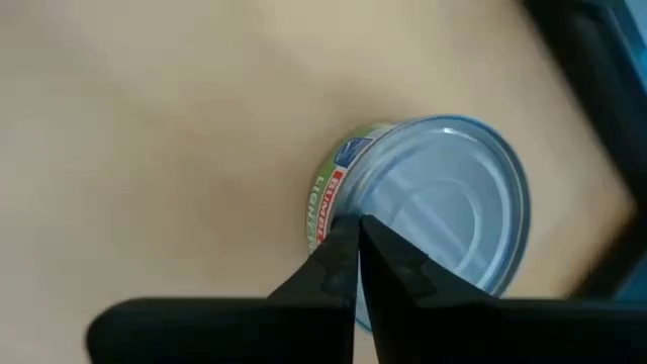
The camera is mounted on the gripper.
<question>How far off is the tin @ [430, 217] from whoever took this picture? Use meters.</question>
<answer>about 0.121 m</answer>
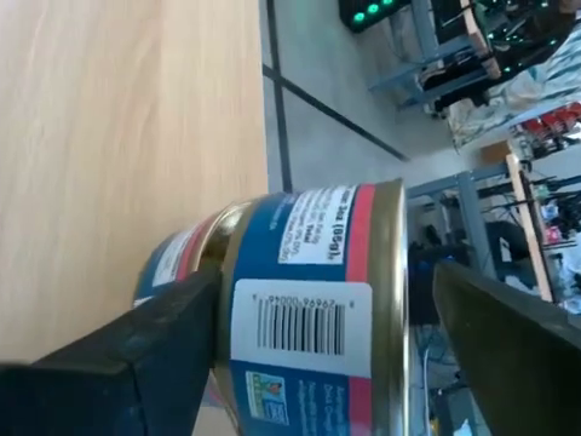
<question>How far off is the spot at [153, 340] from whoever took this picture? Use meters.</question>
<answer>about 0.067 m</answer>
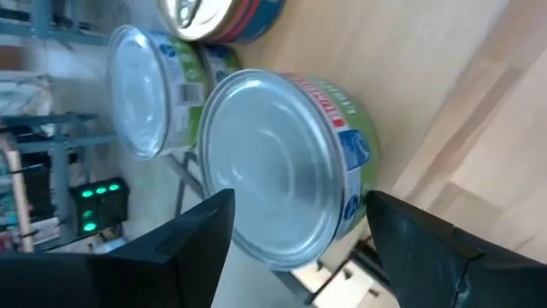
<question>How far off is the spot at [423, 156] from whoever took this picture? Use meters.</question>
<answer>about 0.264 m</answer>
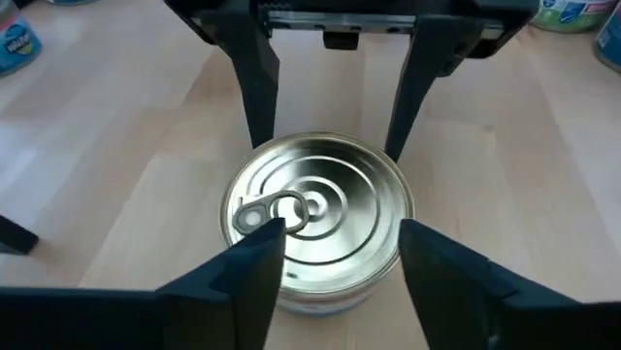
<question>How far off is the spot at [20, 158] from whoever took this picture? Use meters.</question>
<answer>about 0.211 m</answer>
